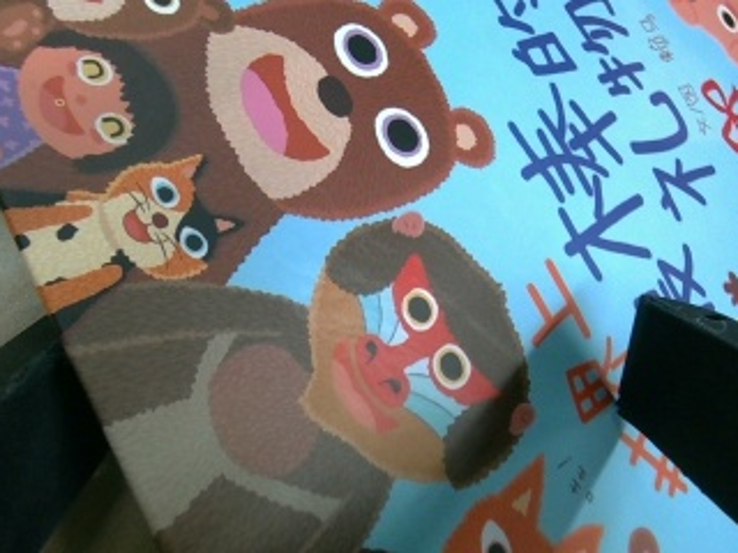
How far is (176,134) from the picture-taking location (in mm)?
70

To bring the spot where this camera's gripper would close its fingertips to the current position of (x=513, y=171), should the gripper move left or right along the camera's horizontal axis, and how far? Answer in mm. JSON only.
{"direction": "right", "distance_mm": 25}

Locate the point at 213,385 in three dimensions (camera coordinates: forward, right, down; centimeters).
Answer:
(6.4, -2.0, 1.4)

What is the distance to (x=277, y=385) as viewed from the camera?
0.068 metres

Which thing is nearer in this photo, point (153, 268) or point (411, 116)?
point (153, 268)

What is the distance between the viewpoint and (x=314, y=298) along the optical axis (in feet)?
0.240

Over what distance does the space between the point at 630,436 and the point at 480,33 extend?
8.2cm

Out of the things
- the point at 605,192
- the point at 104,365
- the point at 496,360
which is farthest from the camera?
the point at 605,192

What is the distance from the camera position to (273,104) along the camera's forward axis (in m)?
0.078

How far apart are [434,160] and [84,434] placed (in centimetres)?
7.0

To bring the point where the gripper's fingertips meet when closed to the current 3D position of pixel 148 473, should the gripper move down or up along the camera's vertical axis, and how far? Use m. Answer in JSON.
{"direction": "down", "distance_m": 0.017}

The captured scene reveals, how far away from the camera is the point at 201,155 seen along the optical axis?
2.78 inches

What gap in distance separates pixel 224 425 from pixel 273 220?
3.0 centimetres

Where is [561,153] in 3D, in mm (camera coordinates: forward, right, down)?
(103, 38, -25)

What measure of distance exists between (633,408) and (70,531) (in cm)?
9.6

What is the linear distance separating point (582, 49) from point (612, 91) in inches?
0.46

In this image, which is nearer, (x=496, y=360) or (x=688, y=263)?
(x=496, y=360)

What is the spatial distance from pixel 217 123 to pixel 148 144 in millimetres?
11

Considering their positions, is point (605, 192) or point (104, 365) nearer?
point (104, 365)

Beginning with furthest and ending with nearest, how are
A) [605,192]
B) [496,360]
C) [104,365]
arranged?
[605,192], [496,360], [104,365]

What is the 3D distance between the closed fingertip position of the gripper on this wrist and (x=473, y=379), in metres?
0.036

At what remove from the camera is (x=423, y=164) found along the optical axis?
0.287 ft

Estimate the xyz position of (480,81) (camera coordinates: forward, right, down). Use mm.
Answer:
(98, 21, -38)

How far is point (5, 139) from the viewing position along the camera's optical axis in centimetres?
6.0

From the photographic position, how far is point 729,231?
12.5cm

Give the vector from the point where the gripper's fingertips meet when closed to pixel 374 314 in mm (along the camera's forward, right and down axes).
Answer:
(-36, -1, -1)

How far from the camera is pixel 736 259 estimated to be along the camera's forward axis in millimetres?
123
